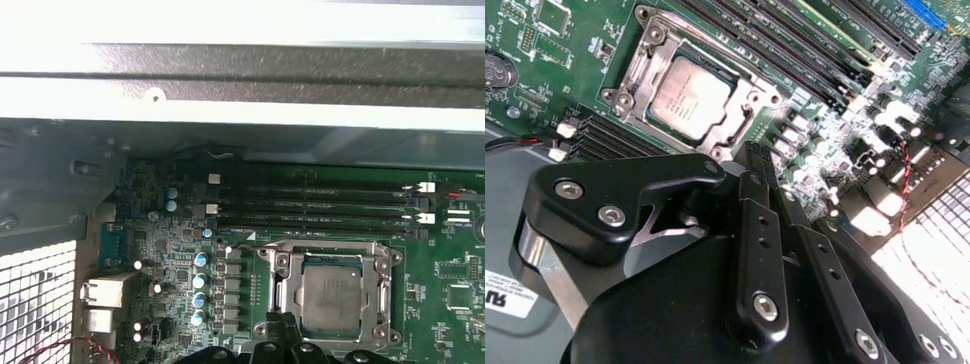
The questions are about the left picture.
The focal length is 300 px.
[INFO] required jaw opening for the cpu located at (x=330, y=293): 4 cm
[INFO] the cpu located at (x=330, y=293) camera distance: 20 cm
